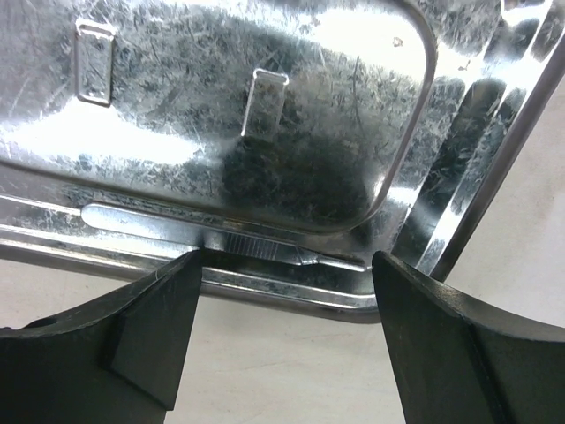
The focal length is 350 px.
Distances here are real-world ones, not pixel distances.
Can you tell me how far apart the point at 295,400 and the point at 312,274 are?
8.8 cm

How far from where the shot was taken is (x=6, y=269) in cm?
15.1

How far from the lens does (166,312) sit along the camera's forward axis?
0.347ft

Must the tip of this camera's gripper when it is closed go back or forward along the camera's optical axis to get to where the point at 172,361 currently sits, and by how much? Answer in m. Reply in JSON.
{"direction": "back", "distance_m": 0.038}

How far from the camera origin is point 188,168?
0.135m

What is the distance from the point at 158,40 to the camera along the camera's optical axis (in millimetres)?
115

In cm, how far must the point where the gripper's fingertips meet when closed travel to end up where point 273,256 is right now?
0.8

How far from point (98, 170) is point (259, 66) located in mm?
74

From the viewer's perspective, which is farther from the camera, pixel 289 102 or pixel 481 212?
pixel 481 212

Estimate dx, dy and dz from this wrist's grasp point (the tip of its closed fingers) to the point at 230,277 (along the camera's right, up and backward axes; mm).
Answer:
(-25, -9, -8)

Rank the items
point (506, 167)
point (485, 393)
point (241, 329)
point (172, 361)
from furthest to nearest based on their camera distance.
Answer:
point (241, 329) → point (506, 167) → point (172, 361) → point (485, 393)

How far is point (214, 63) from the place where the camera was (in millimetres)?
119

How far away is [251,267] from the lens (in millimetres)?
156

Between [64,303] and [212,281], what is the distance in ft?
0.232

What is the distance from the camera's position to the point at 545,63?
12.2 centimetres

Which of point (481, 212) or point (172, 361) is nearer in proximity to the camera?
point (172, 361)

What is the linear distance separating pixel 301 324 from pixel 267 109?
0.342 feet

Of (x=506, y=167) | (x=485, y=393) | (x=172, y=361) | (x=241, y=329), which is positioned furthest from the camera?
(x=241, y=329)

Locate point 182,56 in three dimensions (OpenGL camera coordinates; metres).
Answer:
(-0.037, 0.055, -0.117)

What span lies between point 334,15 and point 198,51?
0.047 meters

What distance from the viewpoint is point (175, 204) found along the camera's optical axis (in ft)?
0.464

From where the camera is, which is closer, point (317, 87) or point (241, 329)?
point (317, 87)

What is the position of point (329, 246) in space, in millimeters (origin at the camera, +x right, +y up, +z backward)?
(18, -13, -153)

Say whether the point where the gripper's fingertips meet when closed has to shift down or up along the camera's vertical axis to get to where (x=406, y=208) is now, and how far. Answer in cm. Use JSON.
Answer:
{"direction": "up", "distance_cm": 2.2}

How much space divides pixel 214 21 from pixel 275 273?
0.102 meters

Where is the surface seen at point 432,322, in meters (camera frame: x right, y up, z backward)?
(0.036, -0.026, -0.087)

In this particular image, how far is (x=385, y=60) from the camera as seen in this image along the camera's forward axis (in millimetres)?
120
